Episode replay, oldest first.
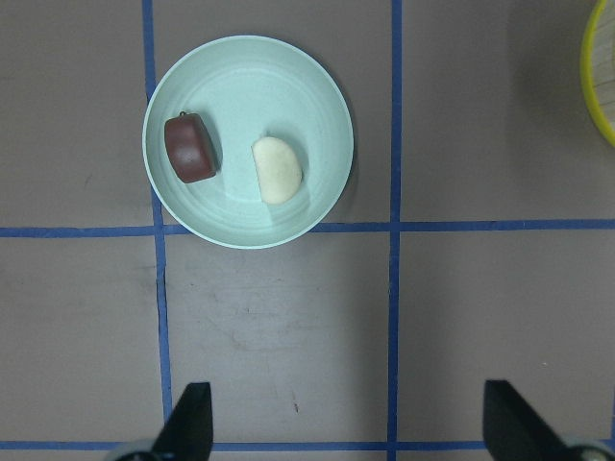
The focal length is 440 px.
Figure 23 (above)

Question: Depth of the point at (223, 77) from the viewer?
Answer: roughly 43.5 cm

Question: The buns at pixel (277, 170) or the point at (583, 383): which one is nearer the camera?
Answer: the buns at pixel (277, 170)

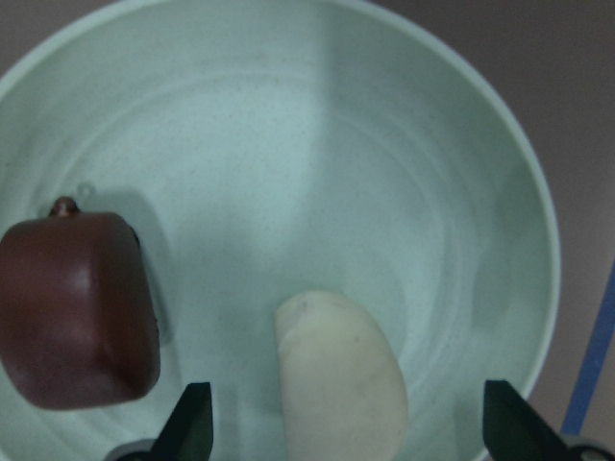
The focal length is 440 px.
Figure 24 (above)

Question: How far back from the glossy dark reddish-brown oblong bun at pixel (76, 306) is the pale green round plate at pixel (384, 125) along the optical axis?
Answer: roughly 2.7 cm

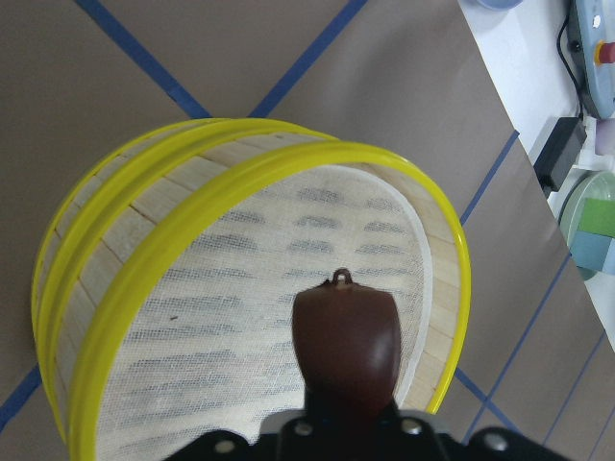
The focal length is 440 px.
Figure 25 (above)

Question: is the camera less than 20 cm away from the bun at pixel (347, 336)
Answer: yes

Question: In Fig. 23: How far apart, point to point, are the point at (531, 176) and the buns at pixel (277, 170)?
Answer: roughly 25.5 cm

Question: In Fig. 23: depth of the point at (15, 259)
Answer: roughly 46.4 cm

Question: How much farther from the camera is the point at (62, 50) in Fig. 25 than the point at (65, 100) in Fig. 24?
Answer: 10.2 cm

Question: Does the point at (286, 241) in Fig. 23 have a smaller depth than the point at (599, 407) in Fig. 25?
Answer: yes

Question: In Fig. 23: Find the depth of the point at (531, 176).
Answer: roughly 44.5 cm

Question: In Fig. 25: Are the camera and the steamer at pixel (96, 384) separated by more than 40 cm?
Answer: no

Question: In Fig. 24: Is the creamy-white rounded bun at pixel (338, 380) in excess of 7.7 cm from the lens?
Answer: yes

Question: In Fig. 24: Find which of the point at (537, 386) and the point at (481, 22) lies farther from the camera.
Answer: the point at (537, 386)

